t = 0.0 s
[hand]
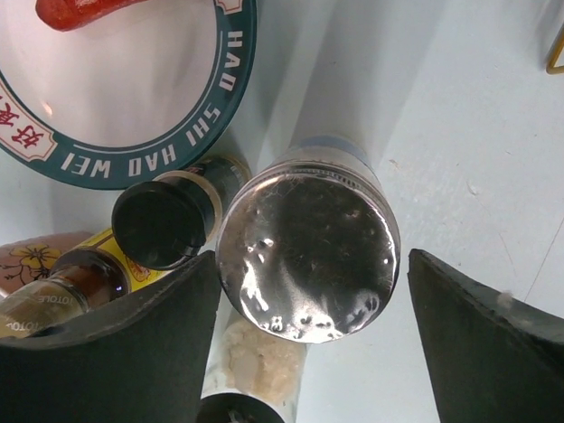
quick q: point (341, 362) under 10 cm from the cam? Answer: No.
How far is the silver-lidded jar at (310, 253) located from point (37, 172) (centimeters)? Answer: About 22.6 cm.
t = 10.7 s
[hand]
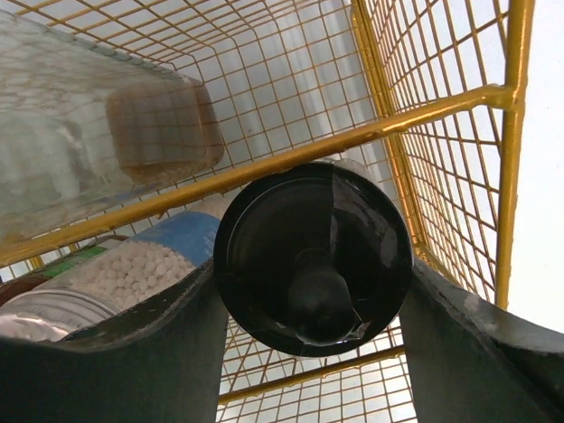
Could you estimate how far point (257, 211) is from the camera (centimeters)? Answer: About 11.7 cm.
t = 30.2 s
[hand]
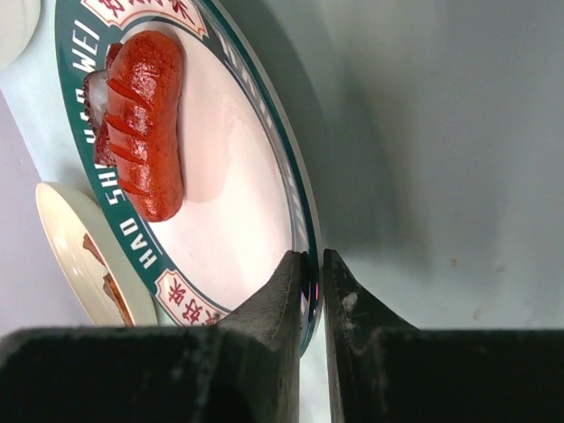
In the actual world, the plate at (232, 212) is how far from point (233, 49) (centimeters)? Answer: About 7.6 cm.
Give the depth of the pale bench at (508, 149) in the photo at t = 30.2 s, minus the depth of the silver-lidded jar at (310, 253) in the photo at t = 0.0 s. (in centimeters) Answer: -2.6 cm.
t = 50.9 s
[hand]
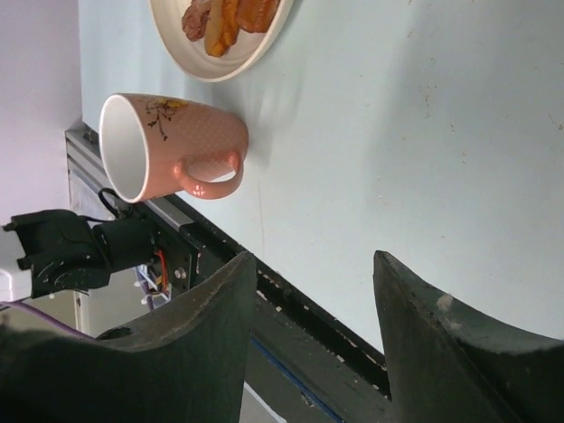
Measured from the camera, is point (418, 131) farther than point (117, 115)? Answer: No.
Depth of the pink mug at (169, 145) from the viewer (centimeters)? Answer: About 28.8 cm.
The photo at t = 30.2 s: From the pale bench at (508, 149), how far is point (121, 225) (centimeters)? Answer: About 23.9 cm.
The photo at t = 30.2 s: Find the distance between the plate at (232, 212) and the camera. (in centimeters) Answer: About 18.3 cm.
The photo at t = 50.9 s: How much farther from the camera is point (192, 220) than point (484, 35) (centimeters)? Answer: About 26.8 cm.
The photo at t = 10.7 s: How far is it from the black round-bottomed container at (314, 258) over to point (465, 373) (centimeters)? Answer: About 5.0 cm.
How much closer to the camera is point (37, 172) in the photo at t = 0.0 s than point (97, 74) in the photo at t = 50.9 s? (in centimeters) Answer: 30.0 cm.
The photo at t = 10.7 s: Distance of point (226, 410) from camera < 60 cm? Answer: Yes.
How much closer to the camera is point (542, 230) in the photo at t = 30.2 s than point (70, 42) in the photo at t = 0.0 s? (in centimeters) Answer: 16.6 cm.
